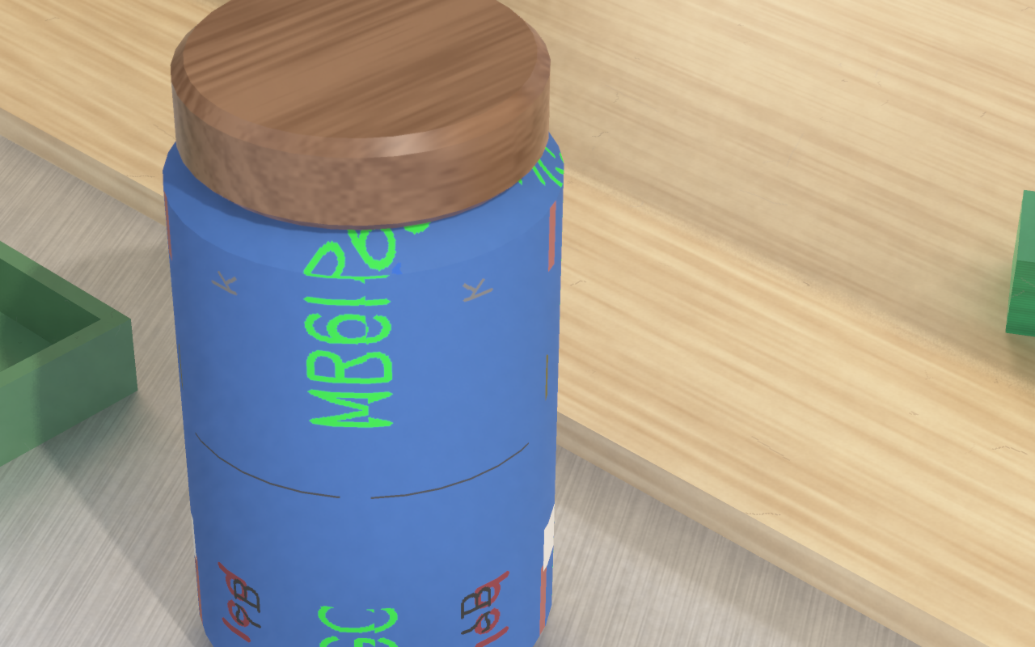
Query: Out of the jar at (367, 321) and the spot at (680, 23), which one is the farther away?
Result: The spot at (680, 23)
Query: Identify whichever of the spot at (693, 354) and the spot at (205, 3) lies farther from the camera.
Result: The spot at (205, 3)
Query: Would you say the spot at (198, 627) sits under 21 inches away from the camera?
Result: Yep
